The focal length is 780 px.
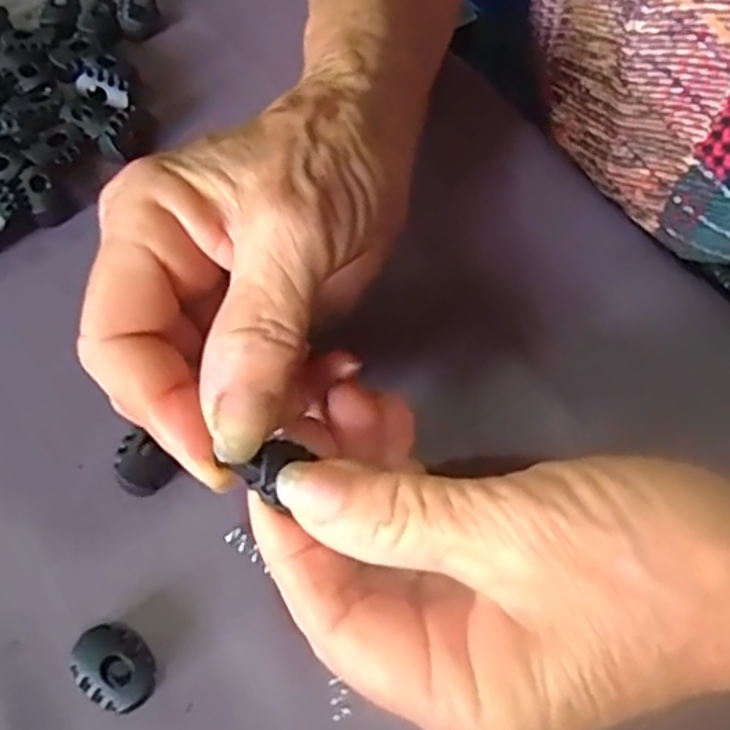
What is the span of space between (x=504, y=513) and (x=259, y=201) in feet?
0.29

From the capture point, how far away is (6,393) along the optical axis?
23.8cm

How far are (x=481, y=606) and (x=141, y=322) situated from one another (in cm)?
10.2

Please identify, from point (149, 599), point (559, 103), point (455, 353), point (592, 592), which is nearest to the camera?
point (592, 592)

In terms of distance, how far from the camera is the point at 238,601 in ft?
0.70

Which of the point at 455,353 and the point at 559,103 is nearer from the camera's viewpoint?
the point at 455,353

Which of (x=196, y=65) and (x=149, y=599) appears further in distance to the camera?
(x=196, y=65)

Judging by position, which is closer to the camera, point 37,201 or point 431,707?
point 431,707

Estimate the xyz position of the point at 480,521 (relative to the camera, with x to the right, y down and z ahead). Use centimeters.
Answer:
(2.3, 3.2, 17.0)

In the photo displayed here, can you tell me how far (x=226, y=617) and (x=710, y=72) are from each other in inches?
8.06

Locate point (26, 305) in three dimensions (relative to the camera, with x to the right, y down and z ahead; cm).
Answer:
(-11.4, -2.1, 25.2)

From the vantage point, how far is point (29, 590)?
212 mm

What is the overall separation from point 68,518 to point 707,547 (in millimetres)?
164

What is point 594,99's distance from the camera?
282 mm

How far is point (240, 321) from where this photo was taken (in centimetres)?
18.0

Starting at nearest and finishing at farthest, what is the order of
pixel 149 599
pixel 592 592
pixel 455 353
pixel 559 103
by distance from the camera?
1. pixel 592 592
2. pixel 149 599
3. pixel 455 353
4. pixel 559 103

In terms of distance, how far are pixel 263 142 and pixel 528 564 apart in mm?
117

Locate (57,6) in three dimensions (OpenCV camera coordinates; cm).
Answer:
(-13.0, -15.2, 30.8)

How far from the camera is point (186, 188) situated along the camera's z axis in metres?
0.19

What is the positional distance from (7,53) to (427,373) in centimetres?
21.1

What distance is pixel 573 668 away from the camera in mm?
166

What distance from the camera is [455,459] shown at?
0.793ft

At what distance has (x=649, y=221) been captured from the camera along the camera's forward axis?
27.4 cm
